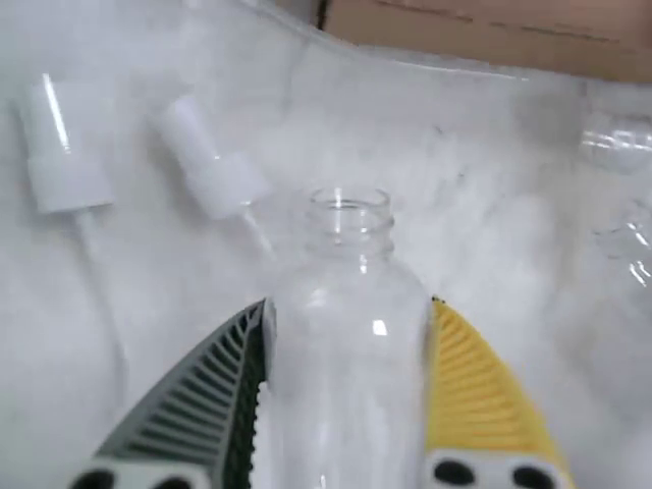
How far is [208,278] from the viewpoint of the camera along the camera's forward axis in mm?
176

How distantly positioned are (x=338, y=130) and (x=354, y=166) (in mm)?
14

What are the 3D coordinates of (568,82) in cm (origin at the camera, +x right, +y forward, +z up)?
(9.2, 17.6, 6.2)

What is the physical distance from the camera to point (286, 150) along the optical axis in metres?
0.171

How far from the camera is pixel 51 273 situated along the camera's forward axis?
16.9 cm

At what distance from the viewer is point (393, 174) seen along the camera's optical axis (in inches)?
6.93

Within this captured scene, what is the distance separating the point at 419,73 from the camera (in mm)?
171

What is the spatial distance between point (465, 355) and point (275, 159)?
3.93 inches

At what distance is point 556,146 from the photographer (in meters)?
0.181

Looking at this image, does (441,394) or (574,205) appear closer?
(441,394)

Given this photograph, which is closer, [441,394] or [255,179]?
[441,394]

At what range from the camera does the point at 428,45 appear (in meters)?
0.166

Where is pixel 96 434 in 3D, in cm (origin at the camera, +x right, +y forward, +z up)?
(-9.0, 18.0, -7.4)

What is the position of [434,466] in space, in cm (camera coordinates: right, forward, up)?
(1.8, 7.6, -3.6)

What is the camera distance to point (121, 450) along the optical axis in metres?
0.079

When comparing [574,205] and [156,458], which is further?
[574,205]

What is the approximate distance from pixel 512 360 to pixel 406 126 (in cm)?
10.6

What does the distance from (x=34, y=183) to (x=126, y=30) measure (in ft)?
0.204

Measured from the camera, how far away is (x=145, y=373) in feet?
0.588

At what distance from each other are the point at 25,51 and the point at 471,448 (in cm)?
17.9

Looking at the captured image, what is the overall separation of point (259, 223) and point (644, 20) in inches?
6.08
